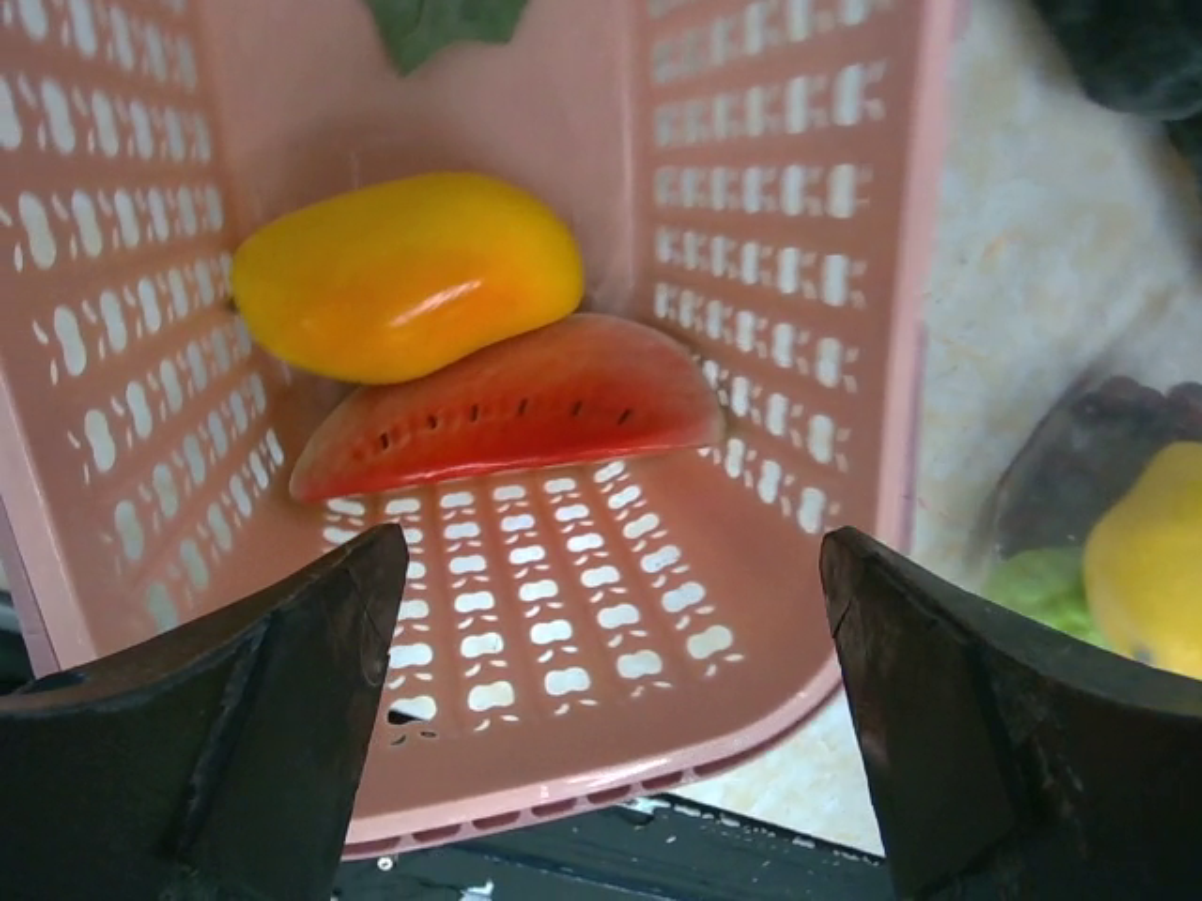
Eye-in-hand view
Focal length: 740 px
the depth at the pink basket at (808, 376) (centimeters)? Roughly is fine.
21 cm

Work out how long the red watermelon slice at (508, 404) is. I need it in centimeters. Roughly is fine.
14 cm

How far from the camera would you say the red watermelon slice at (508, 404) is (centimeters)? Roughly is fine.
26 cm

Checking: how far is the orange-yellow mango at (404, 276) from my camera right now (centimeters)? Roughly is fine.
25 cm

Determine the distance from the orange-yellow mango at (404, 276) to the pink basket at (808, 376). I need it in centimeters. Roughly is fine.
14 cm

